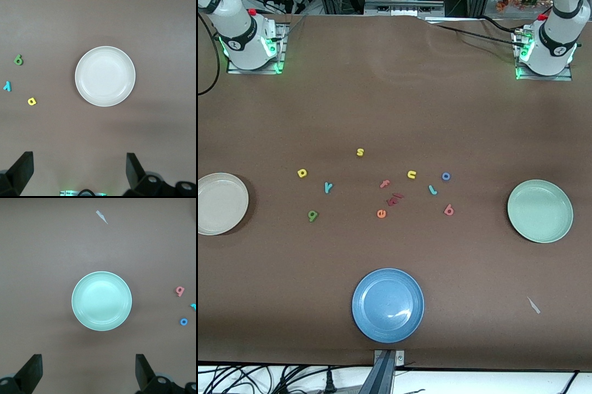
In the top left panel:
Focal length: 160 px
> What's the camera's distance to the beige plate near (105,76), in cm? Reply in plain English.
Relative to the camera, the beige plate near (105,76) sits at a depth of 54.0 cm.
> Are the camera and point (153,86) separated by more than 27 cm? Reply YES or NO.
YES
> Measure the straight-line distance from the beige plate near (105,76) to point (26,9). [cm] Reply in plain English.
The distance separating the beige plate near (105,76) and point (26,9) is roughly 32.7 cm.
